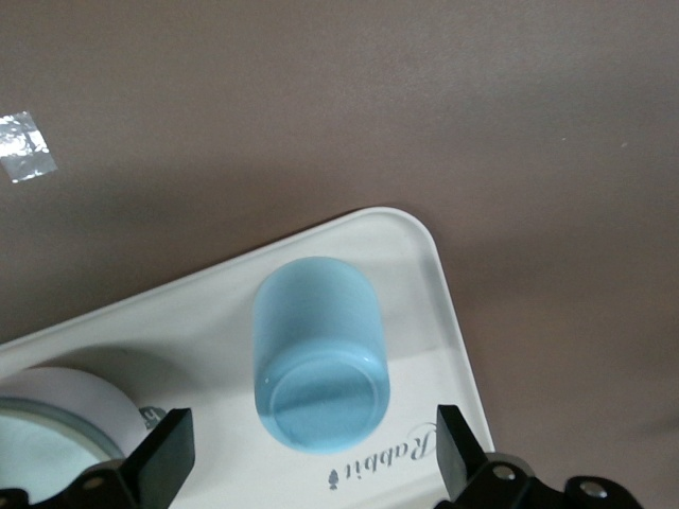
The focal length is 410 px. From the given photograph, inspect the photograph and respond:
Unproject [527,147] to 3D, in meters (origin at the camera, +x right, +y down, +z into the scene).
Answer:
(0.106, -0.064, 0.235)

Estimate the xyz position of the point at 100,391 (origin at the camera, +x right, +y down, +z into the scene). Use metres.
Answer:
(-0.135, 0.074, 0.226)

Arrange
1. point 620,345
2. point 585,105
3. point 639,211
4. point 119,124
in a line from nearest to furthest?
1. point 119,124
2. point 585,105
3. point 639,211
4. point 620,345

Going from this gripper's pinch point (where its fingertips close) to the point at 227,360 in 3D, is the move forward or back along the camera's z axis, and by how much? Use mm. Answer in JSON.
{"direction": "forward", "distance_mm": 86}

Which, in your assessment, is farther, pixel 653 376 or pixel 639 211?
pixel 653 376

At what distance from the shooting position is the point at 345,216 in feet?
0.760

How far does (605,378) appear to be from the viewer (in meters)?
0.288

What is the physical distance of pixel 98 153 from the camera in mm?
210

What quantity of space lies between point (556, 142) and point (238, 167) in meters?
0.181

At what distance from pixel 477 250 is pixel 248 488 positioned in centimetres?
22.0

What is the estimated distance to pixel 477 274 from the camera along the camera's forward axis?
254 millimetres

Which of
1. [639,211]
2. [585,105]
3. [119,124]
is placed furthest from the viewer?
[639,211]

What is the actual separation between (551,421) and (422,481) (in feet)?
0.335

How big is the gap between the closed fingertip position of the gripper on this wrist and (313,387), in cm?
1.0

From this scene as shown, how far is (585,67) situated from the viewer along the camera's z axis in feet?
0.738

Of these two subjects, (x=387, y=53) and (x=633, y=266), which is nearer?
(x=387, y=53)

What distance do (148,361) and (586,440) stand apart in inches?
12.28

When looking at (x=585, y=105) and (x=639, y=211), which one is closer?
(x=585, y=105)

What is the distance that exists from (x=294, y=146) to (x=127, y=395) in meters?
0.180

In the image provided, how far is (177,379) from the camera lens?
9.85 inches

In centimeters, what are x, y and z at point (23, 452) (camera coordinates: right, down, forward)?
(-18.1, 11.0, 23.2)

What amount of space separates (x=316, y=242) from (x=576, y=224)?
0.160 metres

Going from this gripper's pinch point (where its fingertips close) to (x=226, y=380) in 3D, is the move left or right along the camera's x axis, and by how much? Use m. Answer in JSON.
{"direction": "left", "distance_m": 0.062}

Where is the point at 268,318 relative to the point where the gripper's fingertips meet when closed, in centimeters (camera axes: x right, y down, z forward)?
(-2.5, -3.4, 3.4)

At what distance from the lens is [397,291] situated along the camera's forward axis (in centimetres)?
25.0

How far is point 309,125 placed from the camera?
0.218 meters

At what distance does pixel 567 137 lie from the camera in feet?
0.772
